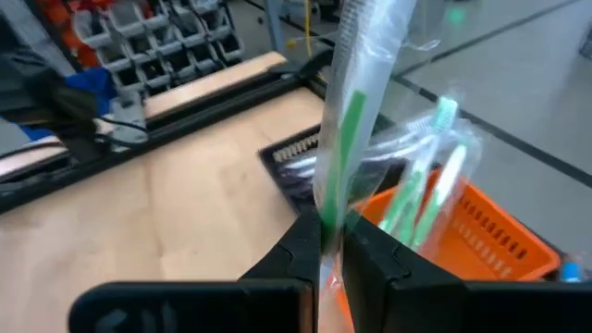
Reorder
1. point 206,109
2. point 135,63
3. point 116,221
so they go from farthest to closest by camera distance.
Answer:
point 135,63 → point 206,109 → point 116,221

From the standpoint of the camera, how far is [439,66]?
2.118 m

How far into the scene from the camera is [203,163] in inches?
17.03

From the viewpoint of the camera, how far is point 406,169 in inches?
10.82

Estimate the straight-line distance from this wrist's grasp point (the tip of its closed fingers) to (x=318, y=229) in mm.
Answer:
25

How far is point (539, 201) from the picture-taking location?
1240mm

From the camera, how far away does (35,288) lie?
12.82 inches

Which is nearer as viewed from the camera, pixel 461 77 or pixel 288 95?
pixel 288 95

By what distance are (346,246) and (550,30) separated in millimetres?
3035

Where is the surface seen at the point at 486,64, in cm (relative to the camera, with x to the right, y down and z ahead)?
(130.1, -71.3, 204.1)

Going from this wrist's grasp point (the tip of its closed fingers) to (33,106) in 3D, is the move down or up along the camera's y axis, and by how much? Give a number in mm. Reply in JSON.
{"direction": "up", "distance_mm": 92}

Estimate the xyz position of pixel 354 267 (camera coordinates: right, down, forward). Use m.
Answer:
(0.015, 0.026, 0.079)

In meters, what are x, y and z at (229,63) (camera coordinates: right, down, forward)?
(-0.466, -0.719, 2.055)

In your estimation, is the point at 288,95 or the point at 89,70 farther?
the point at 89,70

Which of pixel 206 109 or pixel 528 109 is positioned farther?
pixel 528 109

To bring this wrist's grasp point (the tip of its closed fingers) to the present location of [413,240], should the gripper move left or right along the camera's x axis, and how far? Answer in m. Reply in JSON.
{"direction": "right", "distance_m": 0.086}

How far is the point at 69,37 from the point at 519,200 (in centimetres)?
271.4

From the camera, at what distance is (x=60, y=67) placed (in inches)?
80.49

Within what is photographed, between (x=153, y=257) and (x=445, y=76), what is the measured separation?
216.7 cm

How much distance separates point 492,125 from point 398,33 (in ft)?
6.111

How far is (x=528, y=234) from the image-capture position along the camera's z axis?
0.220m

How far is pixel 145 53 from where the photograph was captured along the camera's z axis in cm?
181.5

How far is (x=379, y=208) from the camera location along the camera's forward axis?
0.880ft

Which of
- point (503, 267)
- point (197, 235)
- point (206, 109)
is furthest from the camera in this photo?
point (206, 109)

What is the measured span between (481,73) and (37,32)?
2.894 meters

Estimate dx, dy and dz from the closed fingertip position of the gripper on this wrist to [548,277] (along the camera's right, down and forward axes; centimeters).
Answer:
(16.6, 5.8, 9.9)

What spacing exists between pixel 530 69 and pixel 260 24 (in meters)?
2.427
